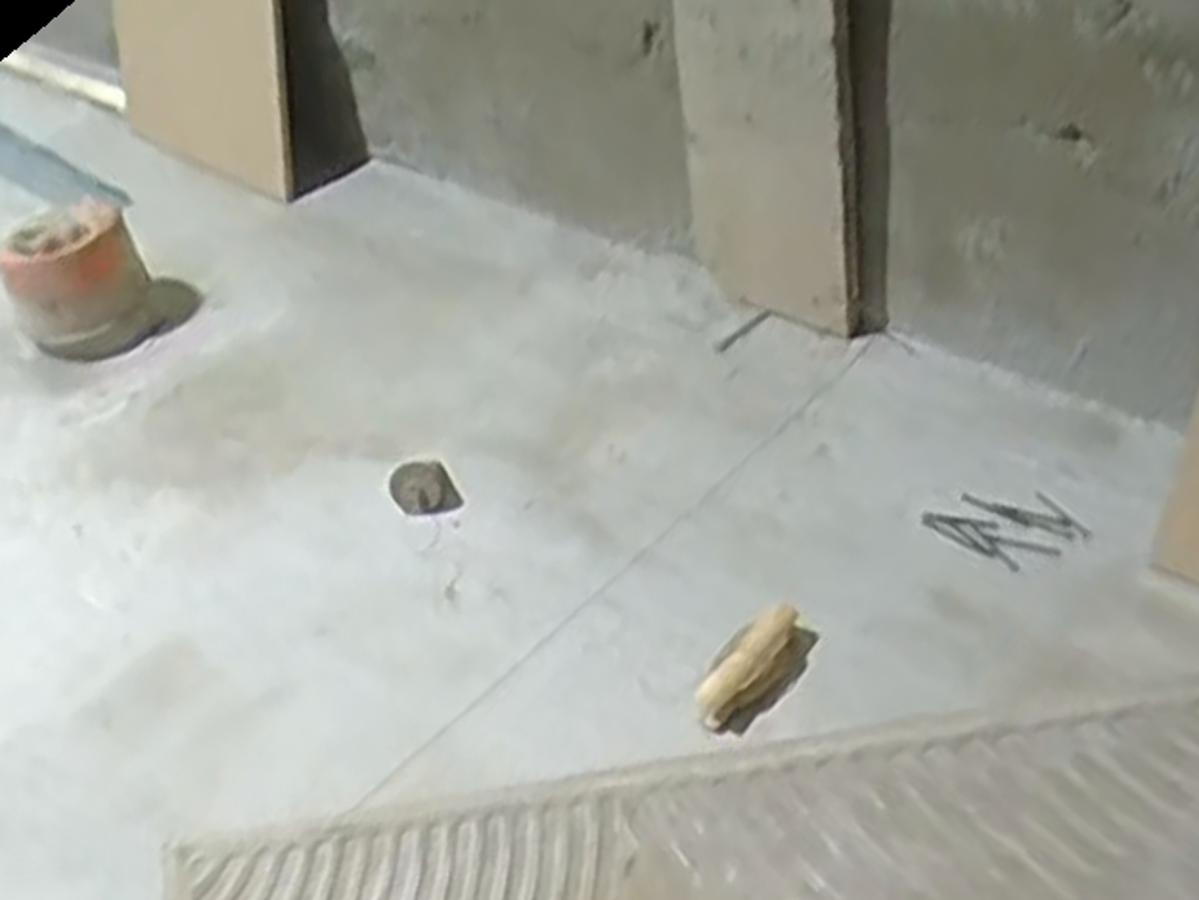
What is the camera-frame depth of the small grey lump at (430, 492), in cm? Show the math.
Opposite edges: (389, 495), (461, 495)
Physical size parallel to the image plane ≈ 5.2 cm
Size in the image = 461 - 389 = 72 px
Focal length ≈ 1400 px
Distance from the camera = focal length * physical size / size in the image = 1400 * 5.2 / 72 = 101.1 cm
